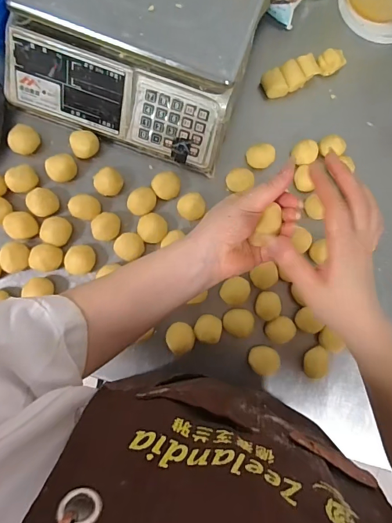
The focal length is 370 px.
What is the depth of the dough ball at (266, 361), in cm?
56.9
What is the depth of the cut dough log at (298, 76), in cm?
64.2
